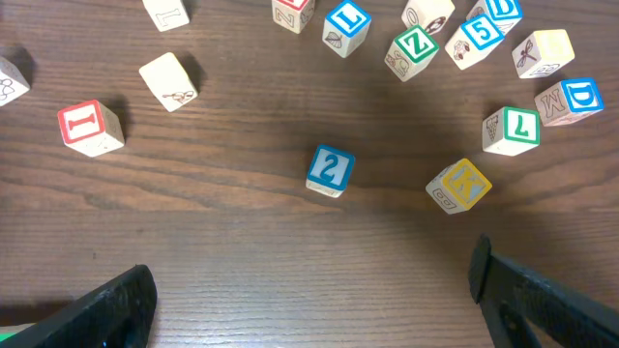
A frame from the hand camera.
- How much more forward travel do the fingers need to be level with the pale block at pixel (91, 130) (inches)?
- 6.0 inches
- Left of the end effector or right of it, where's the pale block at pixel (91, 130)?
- left
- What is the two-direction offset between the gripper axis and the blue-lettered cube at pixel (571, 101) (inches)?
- 8.7 inches right, then 0.7 inches up
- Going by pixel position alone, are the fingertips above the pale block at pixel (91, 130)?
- no
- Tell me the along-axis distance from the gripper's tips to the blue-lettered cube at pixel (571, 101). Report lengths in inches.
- 7.5 inches
